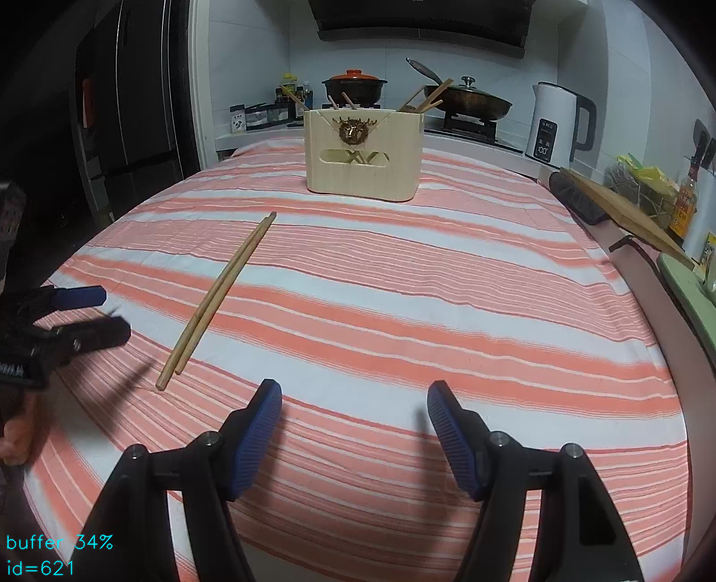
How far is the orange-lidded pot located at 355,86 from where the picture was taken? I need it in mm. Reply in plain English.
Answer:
I'd say 728 mm.
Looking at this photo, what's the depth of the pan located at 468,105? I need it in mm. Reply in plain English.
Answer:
The depth is 634 mm.
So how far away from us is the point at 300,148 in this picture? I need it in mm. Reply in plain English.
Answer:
Looks like 644 mm.
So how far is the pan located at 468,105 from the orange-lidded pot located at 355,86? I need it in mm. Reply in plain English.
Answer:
Around 395 mm, point to point.
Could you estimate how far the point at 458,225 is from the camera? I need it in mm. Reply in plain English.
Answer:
About 301 mm.
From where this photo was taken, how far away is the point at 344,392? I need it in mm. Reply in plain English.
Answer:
Depth: 147 mm.
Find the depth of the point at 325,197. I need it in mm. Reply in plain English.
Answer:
365 mm.
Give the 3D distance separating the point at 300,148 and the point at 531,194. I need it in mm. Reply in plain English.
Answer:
Straight line: 581 mm.
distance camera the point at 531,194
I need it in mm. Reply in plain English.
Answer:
429 mm from the camera.
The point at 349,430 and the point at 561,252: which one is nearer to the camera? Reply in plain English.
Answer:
Should be the point at 349,430.
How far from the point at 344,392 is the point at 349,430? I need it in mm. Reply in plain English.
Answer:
Just about 23 mm.
